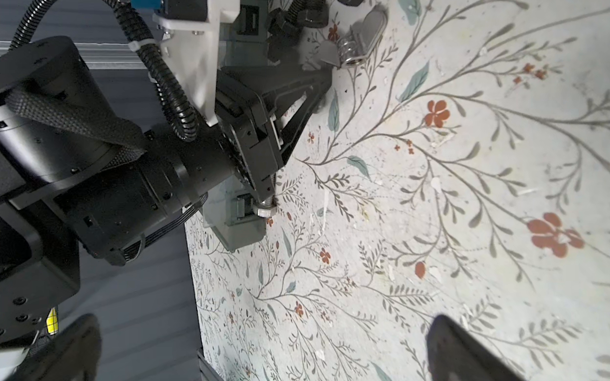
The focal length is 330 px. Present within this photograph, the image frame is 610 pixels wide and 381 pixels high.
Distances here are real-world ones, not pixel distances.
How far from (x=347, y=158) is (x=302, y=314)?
18.2 cm

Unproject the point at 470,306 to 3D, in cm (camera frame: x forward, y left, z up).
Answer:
(20.6, -9.0, -5.9)

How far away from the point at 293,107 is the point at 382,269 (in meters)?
0.148

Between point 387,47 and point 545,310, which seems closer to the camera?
point 545,310

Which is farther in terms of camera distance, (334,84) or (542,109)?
(334,84)

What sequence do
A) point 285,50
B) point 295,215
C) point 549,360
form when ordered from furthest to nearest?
1. point 295,215
2. point 285,50
3. point 549,360

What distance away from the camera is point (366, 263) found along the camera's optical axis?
0.891ft

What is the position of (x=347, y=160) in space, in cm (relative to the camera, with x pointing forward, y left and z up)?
(26.8, -3.2, 2.4)

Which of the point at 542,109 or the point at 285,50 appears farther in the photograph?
the point at 285,50

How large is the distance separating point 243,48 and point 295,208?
0.534ft

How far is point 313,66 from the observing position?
278 millimetres

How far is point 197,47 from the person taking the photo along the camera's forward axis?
7.42 inches

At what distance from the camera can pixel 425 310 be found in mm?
233

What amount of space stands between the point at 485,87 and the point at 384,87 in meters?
0.065

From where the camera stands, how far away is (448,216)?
0.674ft

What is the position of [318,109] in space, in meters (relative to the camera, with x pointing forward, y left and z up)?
(0.285, -0.011, 0.068)

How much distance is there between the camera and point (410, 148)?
0.217 metres

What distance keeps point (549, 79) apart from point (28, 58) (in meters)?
0.245

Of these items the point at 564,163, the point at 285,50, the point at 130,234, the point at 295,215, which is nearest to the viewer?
the point at 564,163

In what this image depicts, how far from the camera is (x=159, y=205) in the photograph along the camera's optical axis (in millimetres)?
206

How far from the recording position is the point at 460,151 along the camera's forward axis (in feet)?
0.628

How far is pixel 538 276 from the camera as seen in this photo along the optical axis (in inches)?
6.88

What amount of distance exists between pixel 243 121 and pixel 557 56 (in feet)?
0.495
